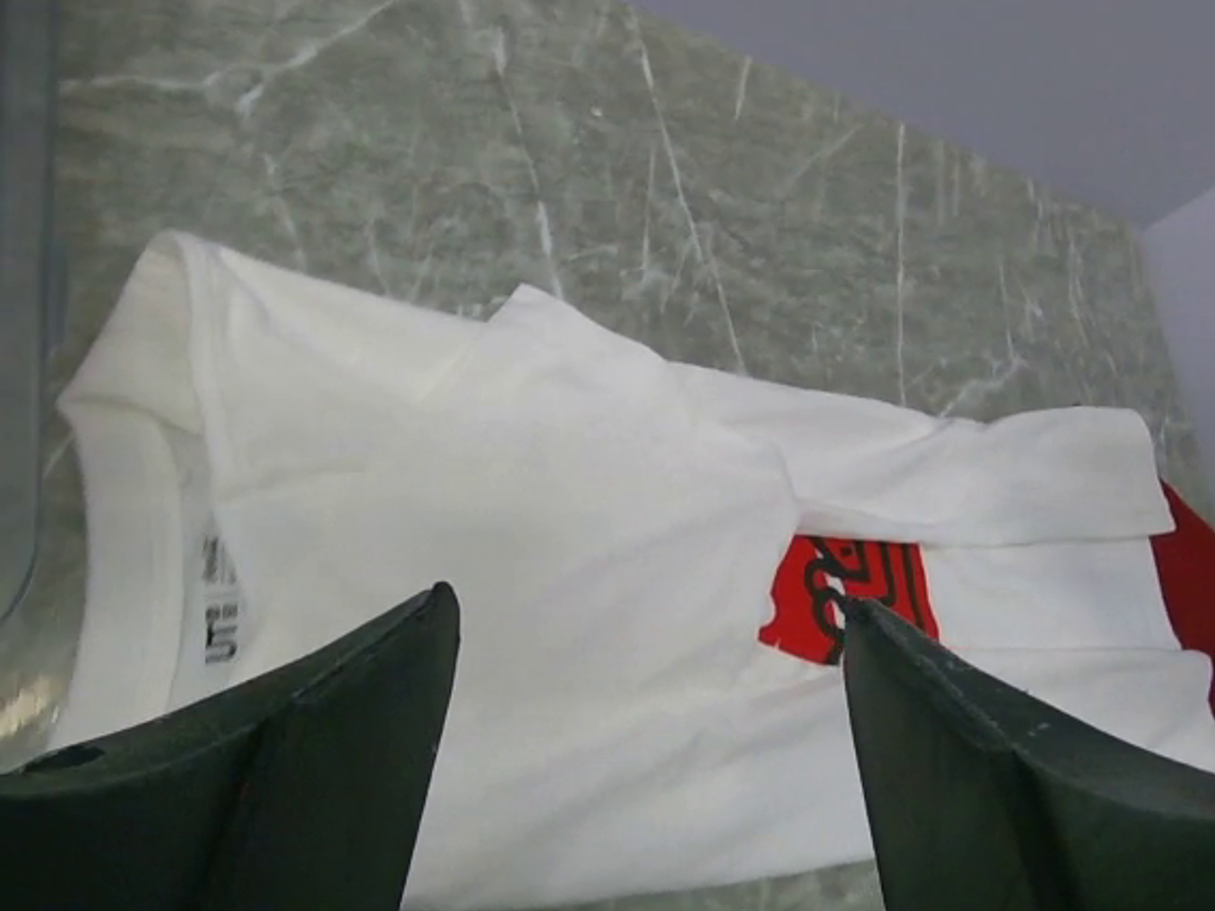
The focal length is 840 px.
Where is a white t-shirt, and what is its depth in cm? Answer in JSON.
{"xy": [306, 450], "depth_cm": 33.7}
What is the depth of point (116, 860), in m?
0.061
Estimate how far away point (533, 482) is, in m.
0.386
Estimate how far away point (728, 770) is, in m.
0.396
